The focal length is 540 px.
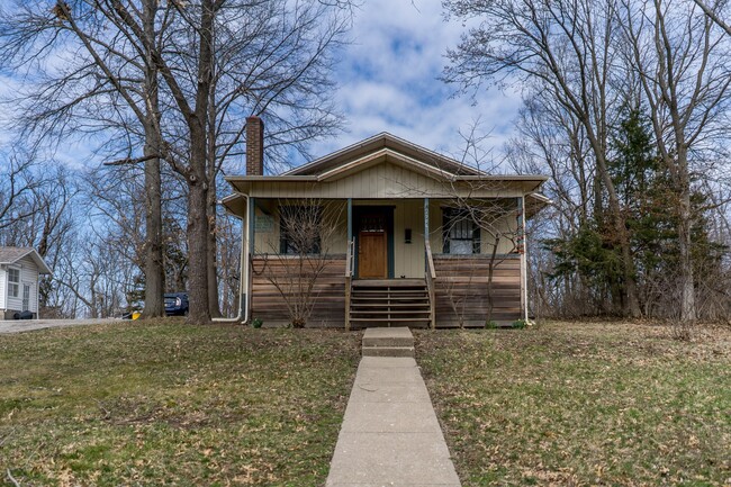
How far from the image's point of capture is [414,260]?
48.1 ft

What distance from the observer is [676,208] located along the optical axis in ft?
49.9

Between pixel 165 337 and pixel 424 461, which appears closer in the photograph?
pixel 424 461

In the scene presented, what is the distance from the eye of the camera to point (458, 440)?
4.94m

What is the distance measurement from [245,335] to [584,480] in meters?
7.77

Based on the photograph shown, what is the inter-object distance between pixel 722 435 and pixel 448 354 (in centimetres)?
446

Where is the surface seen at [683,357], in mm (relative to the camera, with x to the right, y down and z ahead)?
(5055, 1807, 8539)

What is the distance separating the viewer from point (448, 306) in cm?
1285

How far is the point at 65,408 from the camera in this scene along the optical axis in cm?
585

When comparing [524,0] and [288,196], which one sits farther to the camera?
[524,0]

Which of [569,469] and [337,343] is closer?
[569,469]

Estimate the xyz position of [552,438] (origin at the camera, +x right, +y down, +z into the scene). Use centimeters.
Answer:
(170, 176, 486)

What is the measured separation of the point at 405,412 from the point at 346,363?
2.67m

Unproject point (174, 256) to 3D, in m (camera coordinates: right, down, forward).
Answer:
(-11.09, 0.78, 31.22)

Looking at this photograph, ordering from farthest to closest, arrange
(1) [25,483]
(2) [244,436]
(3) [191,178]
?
(3) [191,178] → (2) [244,436] → (1) [25,483]

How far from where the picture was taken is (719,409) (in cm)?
552

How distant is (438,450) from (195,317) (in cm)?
979

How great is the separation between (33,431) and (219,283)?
104 ft

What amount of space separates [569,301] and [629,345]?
386 inches

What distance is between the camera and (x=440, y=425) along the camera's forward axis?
17.6ft

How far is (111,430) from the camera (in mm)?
5012

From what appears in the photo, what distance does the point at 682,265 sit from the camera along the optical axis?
1500 centimetres

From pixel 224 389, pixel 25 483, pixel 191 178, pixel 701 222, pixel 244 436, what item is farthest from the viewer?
pixel 701 222
